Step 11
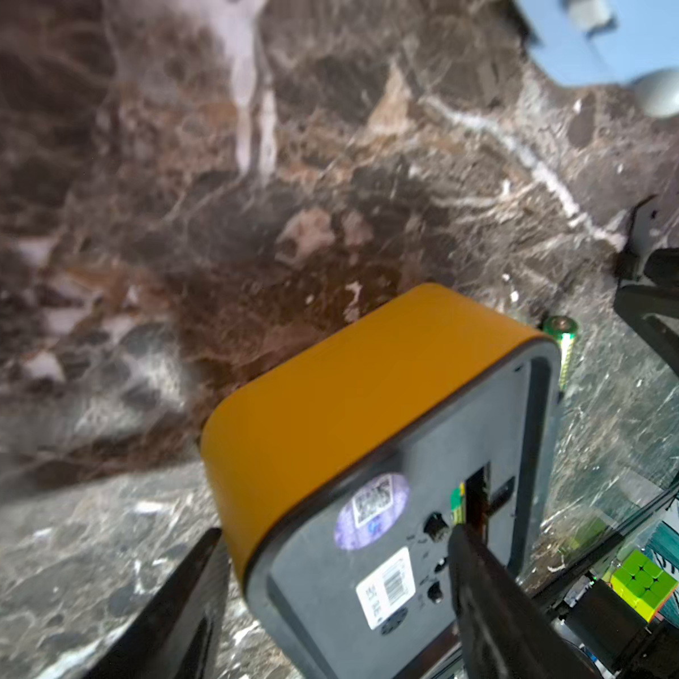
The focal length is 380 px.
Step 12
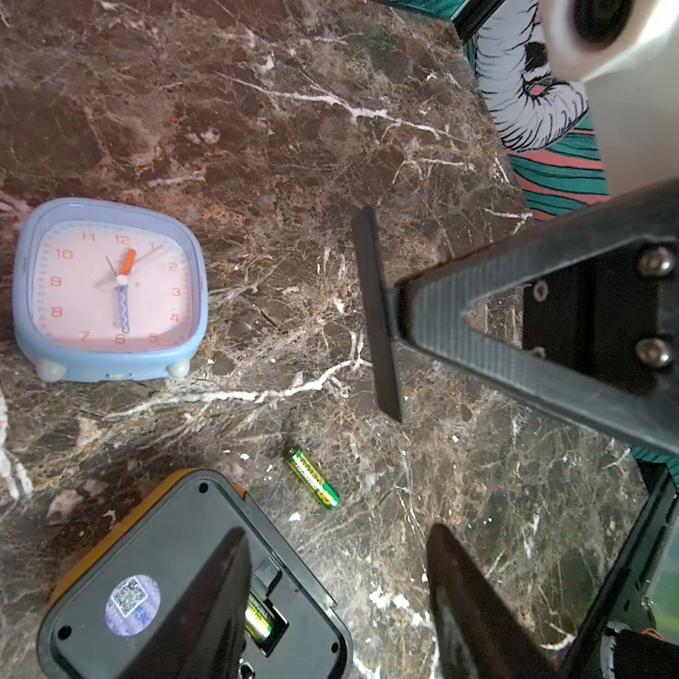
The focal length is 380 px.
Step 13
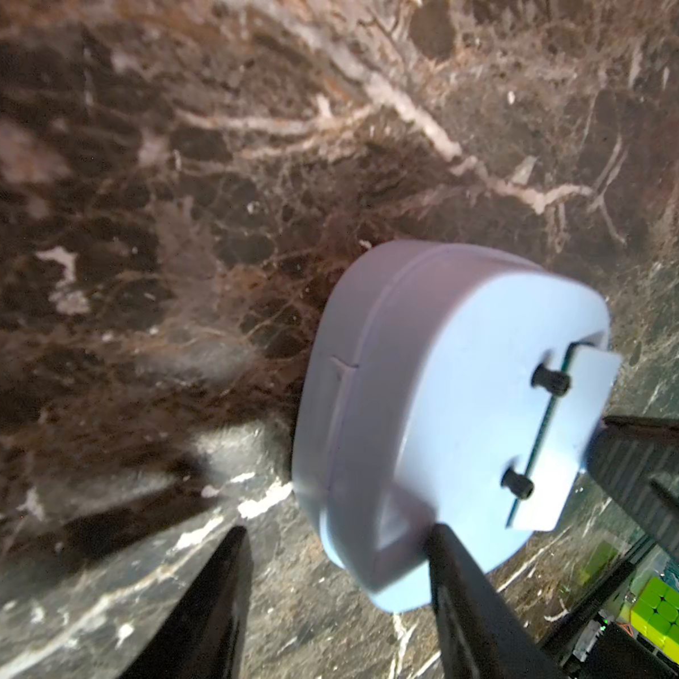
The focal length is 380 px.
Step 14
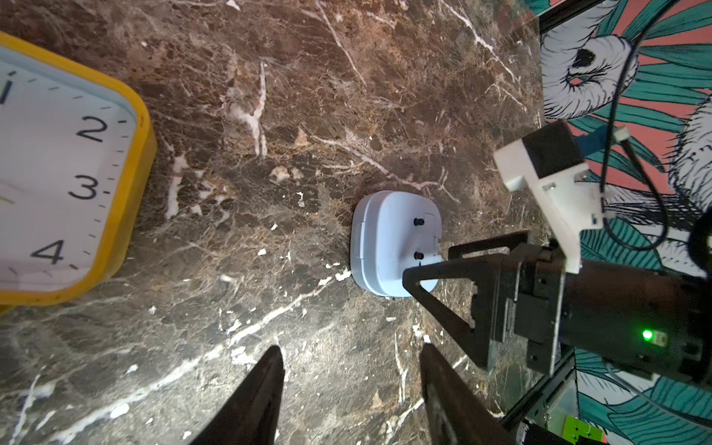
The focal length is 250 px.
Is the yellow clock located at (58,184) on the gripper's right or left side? Left, as far as I can tell.
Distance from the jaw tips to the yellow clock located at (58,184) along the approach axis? About 0.043 metres.
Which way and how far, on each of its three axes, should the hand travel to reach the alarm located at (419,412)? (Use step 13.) Move the gripper 0.017 metres right, 0.039 metres up and 0.000 metres forward.
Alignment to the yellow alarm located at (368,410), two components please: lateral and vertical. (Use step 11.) Shift 0.008 metres right and 0.031 metres up.
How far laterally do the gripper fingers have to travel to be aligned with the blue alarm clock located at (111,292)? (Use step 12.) My estimate is 0.123 metres left.
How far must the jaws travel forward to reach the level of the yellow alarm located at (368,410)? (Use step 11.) Around 0.010 metres forward.
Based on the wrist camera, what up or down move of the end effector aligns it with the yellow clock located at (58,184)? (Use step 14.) Target offset 0.050 metres up.
